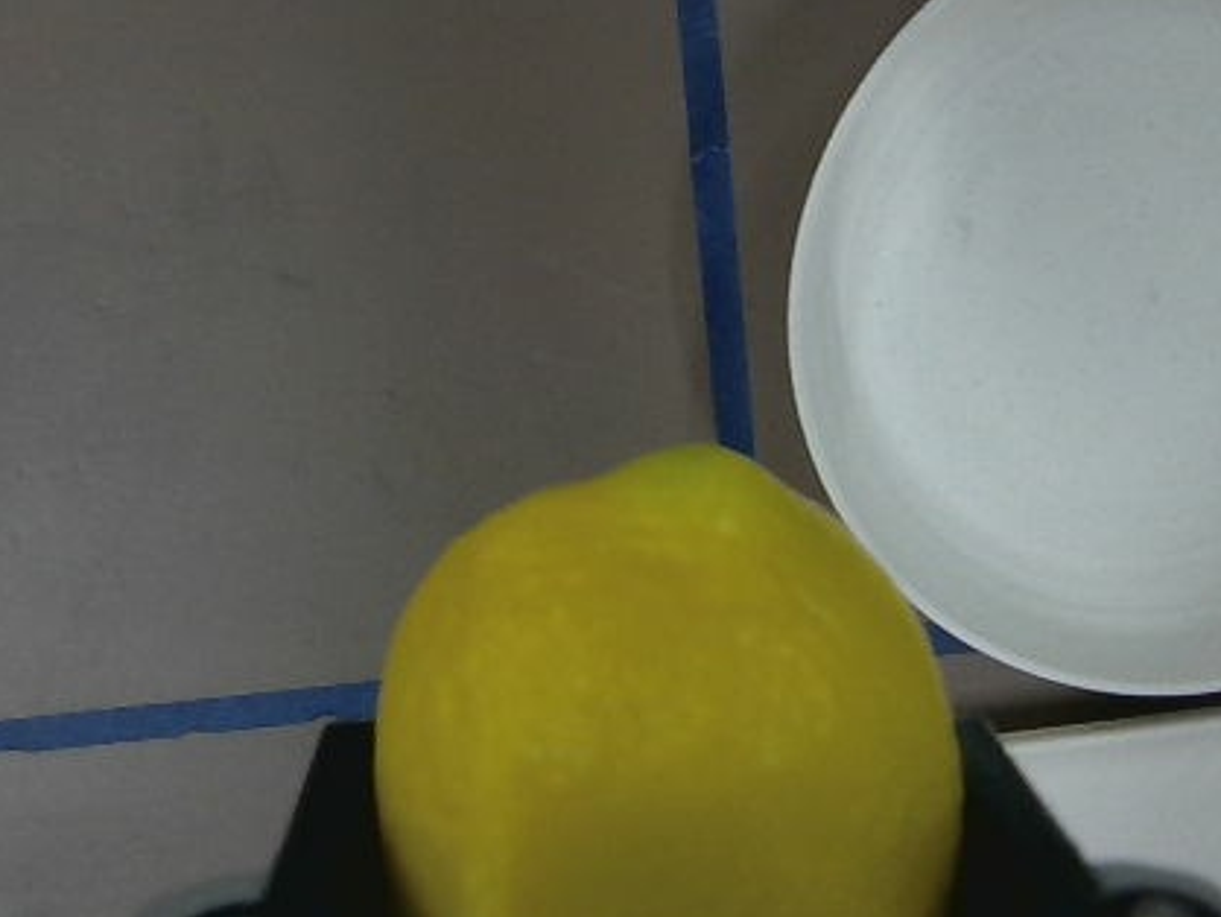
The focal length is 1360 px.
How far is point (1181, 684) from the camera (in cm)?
34.3
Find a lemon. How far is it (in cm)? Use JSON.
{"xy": [673, 766], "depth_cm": 13.3}
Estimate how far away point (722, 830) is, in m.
0.13
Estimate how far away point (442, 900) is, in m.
0.13
